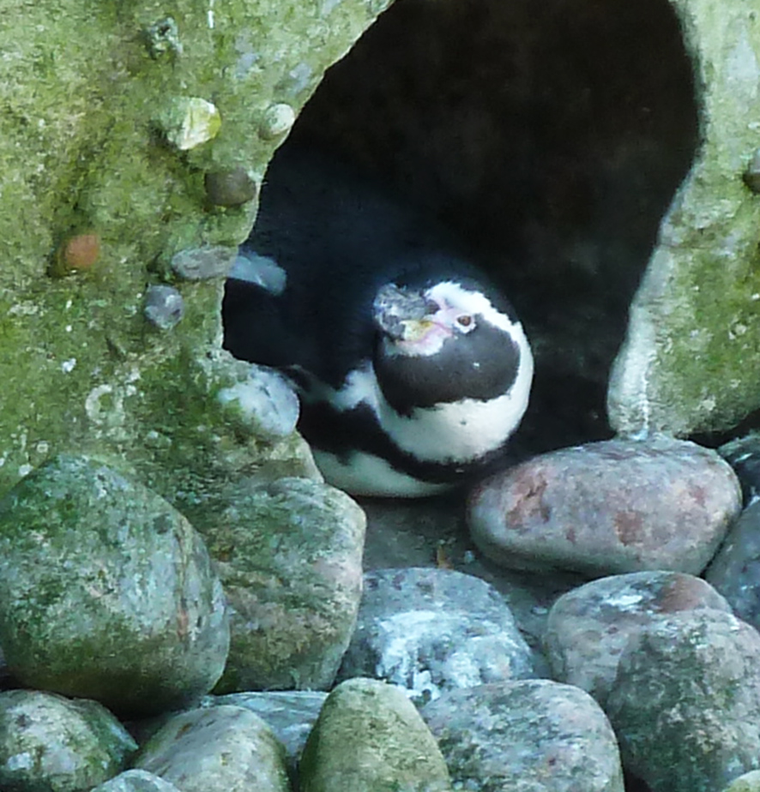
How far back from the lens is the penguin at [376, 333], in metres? 1.526 m
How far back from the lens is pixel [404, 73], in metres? 1.685 m
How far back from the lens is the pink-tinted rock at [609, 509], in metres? 1.404 m
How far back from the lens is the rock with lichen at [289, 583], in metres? 1.269 m
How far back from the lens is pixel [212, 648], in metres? 1.203 m
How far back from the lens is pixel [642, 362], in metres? 1.498 m
